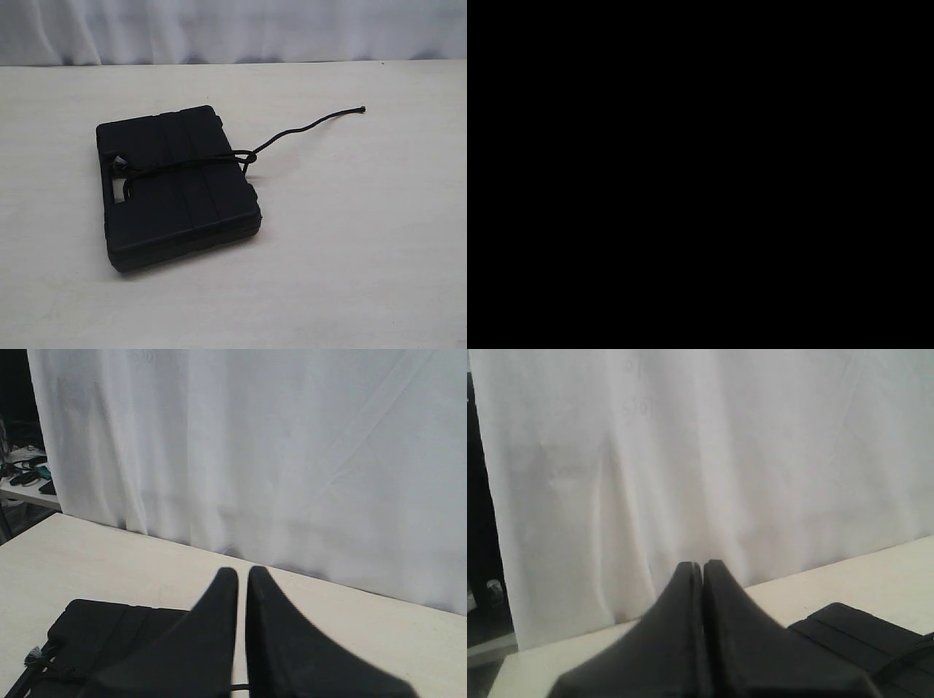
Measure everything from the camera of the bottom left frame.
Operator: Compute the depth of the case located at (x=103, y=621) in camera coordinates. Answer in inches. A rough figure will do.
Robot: About 23 in.
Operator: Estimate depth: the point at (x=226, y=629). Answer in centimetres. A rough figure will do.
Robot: About 8 cm.
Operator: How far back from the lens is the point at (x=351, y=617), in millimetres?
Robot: About 654 mm.
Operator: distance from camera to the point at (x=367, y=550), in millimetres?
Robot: About 674 mm.
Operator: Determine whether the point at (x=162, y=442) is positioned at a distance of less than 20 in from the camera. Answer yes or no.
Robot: No.
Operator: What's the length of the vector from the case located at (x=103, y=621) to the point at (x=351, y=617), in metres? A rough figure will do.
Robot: About 0.43 m.
